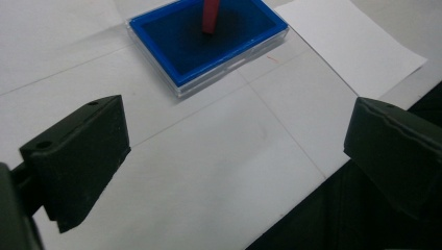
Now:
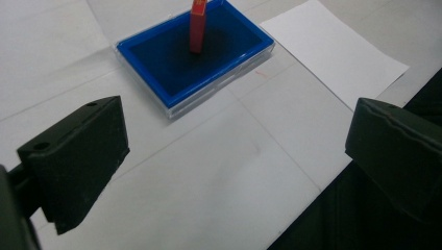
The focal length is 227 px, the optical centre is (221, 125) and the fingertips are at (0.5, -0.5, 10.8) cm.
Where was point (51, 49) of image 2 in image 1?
[65, 23]
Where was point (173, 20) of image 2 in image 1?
out of view
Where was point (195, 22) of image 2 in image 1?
[209, 1]
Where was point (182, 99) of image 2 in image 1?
[192, 79]
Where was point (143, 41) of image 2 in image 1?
[156, 18]
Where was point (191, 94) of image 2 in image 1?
[201, 74]
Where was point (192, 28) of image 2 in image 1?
[206, 8]
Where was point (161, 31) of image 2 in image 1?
[174, 10]
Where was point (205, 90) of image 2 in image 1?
[215, 71]
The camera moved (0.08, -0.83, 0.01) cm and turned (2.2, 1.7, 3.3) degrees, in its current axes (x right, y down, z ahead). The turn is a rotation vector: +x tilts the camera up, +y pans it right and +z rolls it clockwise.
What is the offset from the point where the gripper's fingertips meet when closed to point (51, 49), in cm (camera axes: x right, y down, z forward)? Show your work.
In image 1: (65, 23)
Lens distortion: small
With the camera's turn undone = (65, 23) rotated by (-2.2, -1.7, -3.3) degrees = (52, 41)
Parallax in y = 41 − 49 = -8 px, too small to triangulate
Estimated depth ≈ 21.2 cm
Right of the camera ≈ -16.0 cm
Down from the camera ≈ -7.2 cm
Offset = (right, down, depth) − fingertips = (-16.0, -7.2, 21.2) − (0.5, -0.5, 10.8) = (-16.5, -6.7, 10.4) cm
Between the fingers? no
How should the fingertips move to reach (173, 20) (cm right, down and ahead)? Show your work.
In image 1: out of view, so can't triangulate
Estimated depth ≈ 22.6 cm
Right of the camera = (x − centre x) × depth / focal length = (173 − 221) × 22.6 / 227 = -4.8 cm
Down from the camera = (y − centre y) × depth / focal length = (20 − 125) × 22.6 / 227 = -10.5 cm
Offset = (right, down, depth) − fingertips = (-4.8, -10.5, 22.6) − (0.5, -0.5, 10.8) = (-5.3, -10.0, 11.8) cm
Between the fingers? no
